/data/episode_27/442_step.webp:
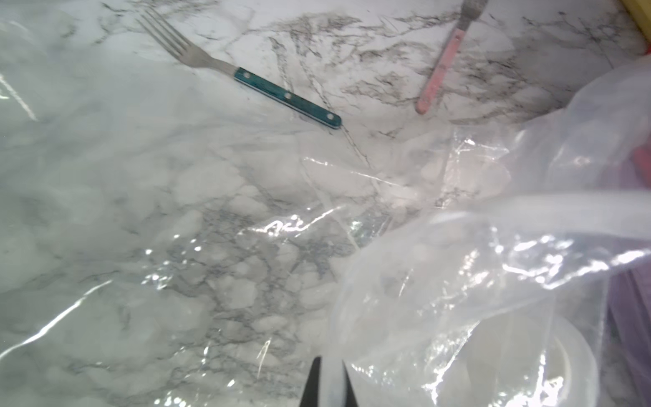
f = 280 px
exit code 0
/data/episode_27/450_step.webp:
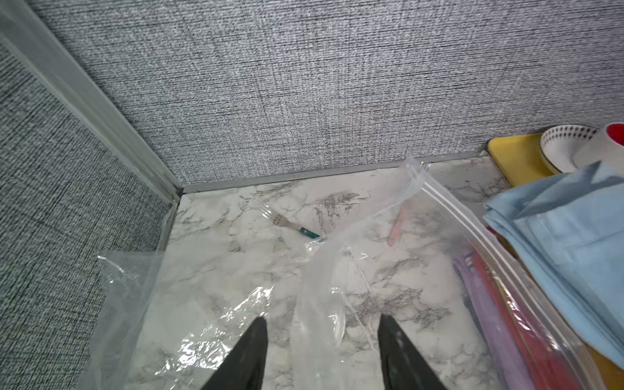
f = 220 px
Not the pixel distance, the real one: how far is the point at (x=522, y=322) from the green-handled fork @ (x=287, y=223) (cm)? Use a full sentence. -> The straight-line distance between the point at (x=522, y=322) and the green-handled fork @ (x=287, y=223) is 38.5 centimeters.
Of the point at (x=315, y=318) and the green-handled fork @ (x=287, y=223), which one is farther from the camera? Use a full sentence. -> Of the green-handled fork @ (x=287, y=223) and the point at (x=315, y=318), the more distant from the viewpoint is the green-handled fork @ (x=287, y=223).
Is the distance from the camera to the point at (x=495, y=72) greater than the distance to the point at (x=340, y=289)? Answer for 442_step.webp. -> yes
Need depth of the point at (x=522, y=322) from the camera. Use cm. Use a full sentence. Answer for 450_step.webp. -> Looking through the camera, the point at (x=522, y=322) is about 24.6 centimeters away.
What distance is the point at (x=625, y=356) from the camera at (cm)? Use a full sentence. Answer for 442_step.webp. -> The photo places the point at (x=625, y=356) at a depth of 20.9 centimeters.
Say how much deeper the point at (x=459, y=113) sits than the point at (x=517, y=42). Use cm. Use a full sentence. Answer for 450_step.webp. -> The additional distance from the camera to the point at (x=459, y=113), beyond the point at (x=517, y=42), is 10.0 centimeters.
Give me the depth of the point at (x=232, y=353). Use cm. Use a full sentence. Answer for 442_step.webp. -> The z-distance from the camera to the point at (x=232, y=353) is 19.3 centimeters.
